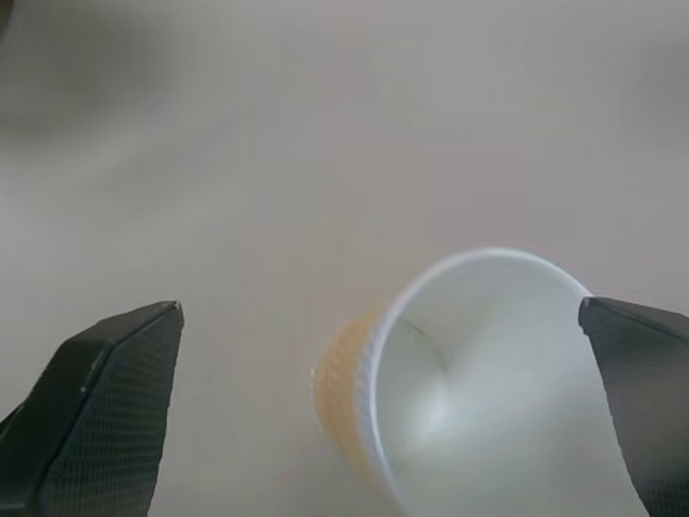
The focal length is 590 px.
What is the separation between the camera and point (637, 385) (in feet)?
0.284

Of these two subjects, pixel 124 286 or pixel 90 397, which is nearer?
pixel 90 397

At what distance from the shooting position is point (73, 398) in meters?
0.064

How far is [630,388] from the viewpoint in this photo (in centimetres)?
8.8

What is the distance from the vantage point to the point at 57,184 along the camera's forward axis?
19.3 cm

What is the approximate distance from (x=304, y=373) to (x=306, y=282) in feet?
0.109

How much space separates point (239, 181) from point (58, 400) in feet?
0.511

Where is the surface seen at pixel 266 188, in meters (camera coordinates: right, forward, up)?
(-0.029, 0.217, 0.026)

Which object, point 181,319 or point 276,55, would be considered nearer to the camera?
point 181,319

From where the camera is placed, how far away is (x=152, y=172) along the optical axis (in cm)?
20.4

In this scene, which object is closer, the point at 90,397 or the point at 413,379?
the point at 90,397

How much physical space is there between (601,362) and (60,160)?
0.177m

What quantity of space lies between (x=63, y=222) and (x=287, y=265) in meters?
0.078

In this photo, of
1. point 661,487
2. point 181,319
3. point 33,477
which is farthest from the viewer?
point 181,319

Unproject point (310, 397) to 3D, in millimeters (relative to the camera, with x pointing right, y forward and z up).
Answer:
(-12, 211, -50)

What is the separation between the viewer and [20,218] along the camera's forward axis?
0.188m

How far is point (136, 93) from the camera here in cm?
20.5

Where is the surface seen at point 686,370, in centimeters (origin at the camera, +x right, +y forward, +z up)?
(4.4, 7.5, -1.4)

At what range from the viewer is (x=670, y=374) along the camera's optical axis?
79 millimetres

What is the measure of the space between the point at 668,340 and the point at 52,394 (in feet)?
0.258

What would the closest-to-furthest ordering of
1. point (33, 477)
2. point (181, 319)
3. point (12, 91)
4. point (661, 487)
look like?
point (33, 477) → point (661, 487) → point (181, 319) → point (12, 91)

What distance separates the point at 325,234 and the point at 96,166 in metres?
0.085

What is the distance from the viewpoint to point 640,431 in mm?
85
